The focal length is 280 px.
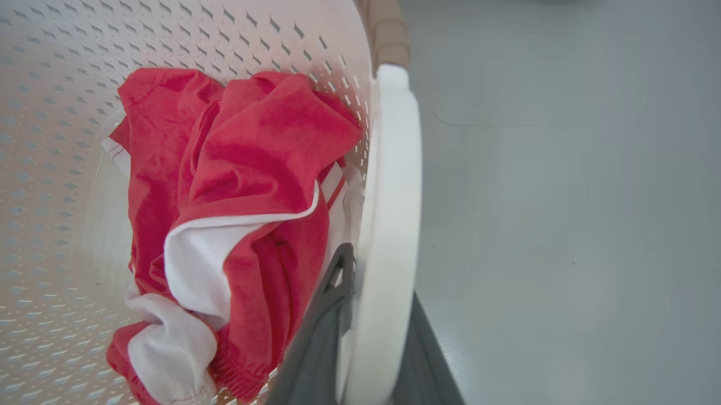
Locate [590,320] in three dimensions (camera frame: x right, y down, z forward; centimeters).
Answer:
(17.6, 8.9, 20.3)

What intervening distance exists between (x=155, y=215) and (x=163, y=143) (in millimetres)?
49

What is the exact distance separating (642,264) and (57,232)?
1.489ft

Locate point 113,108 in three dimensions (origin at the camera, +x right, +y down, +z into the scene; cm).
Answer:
(-19.2, -7.5, 20.8)

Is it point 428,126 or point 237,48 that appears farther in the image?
point 428,126

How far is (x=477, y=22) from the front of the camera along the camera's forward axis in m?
0.218

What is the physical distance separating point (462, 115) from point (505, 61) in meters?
0.056

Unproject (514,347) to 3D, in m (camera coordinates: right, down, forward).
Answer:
(0.120, 0.111, 0.210)

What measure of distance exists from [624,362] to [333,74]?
29.0cm

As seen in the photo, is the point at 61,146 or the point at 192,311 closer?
the point at 192,311

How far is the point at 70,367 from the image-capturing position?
0.162 m

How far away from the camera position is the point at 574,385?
0.203 metres

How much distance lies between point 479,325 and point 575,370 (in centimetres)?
7.9

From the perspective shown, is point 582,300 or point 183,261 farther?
point 582,300

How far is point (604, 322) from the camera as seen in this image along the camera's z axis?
20.1 cm

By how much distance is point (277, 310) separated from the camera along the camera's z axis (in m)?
0.130

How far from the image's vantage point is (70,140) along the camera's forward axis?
0.202m

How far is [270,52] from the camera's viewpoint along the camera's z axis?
0.470ft

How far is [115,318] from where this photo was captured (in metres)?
0.206

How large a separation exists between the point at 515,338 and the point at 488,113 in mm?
176

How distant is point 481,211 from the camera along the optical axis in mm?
215
